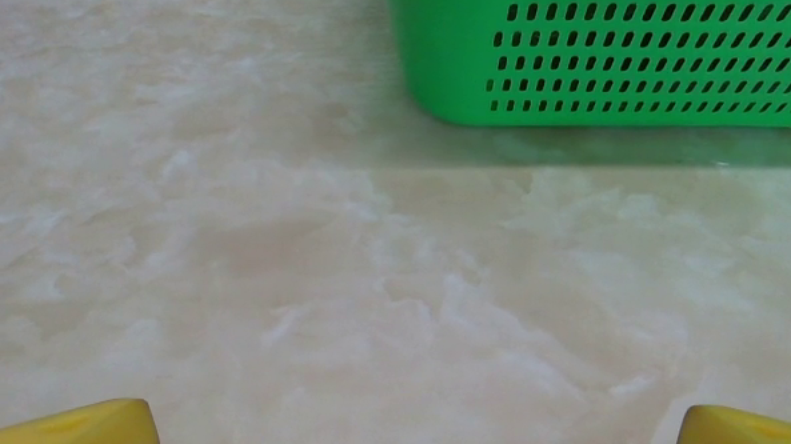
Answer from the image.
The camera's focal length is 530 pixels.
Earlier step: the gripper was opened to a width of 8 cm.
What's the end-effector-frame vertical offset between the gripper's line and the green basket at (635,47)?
Up 0.049 metres
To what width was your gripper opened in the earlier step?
8 cm
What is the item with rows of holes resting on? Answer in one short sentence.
It is resting on a pale, marble-patterned surface.
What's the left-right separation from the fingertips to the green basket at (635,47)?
Right 0.086 metres
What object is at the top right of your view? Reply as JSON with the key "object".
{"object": "basket"}
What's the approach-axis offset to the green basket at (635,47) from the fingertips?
Approx. 0.150 metres
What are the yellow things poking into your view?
The gripper's fingertips
